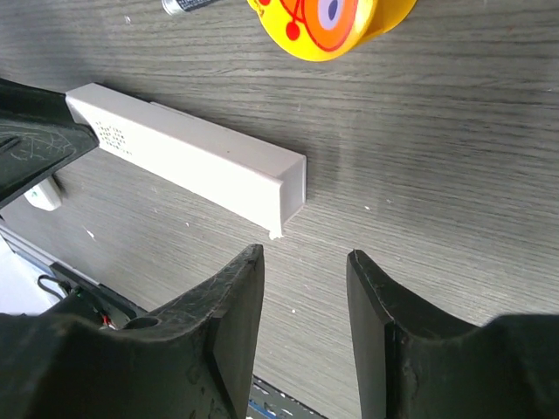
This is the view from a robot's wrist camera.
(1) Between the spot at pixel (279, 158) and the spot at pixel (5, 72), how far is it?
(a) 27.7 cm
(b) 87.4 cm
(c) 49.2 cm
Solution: a
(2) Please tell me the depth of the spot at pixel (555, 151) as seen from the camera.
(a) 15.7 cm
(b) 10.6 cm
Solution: b
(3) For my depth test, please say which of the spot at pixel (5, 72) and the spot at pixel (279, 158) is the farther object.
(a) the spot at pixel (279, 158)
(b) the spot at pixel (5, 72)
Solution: b
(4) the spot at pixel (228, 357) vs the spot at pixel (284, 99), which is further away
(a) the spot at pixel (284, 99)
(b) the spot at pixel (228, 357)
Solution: a
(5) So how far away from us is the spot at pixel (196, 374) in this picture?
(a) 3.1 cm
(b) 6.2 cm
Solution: b
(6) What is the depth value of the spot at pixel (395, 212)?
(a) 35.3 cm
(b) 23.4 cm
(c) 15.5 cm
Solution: c
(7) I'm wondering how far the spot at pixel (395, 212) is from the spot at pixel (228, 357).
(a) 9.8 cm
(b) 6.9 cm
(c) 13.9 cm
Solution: a
